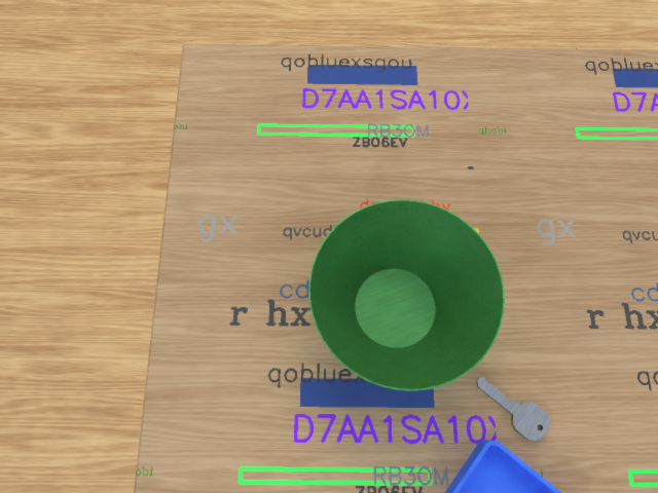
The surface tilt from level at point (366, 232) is 61°.
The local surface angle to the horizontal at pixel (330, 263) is 61°.
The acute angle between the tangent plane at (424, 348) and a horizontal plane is 59°.
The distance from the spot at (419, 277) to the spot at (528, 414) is 12.0 cm.
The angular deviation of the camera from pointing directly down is 18°.
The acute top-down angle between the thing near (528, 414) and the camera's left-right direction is 40°.
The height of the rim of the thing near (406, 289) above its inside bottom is 5.6 cm.
